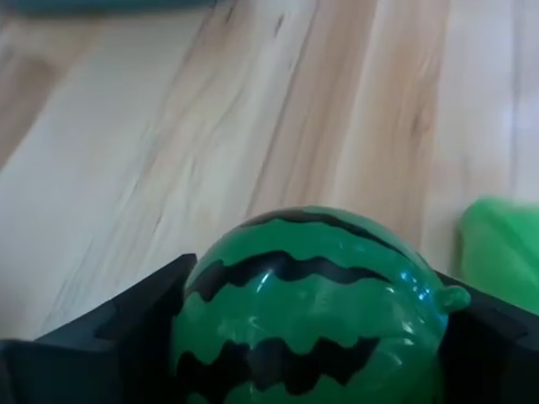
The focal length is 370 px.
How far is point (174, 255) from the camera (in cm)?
14.2
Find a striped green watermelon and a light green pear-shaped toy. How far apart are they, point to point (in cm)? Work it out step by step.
Striped green watermelon: pixel (310, 321), depth ≈ 6.4 cm
Light green pear-shaped toy: pixel (535, 250), depth ≈ 12.0 cm
Difference in the image plane ≈ 8.4 cm
Depth difference = 12.0 − 6.4 = 5.6 cm
Distance = √(difference in the image plane² + depth difference²) = √(8.4² + 5.6²) = 10.1 cm
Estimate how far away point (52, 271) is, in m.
0.13
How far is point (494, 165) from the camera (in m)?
0.18
